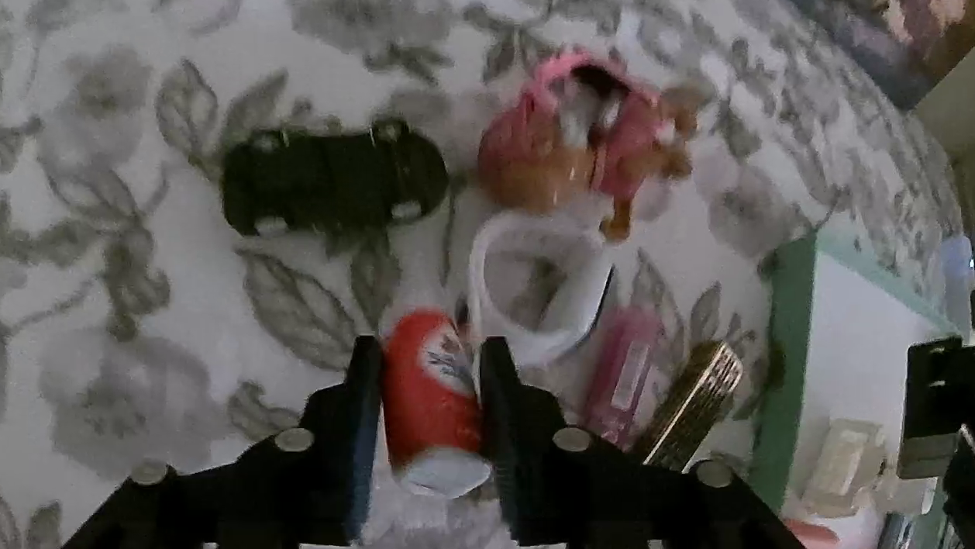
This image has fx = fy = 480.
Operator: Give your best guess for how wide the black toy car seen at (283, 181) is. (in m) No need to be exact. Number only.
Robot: 0.03
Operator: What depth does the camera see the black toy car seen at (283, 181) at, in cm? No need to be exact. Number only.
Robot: 14
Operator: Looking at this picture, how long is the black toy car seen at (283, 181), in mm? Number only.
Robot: 75
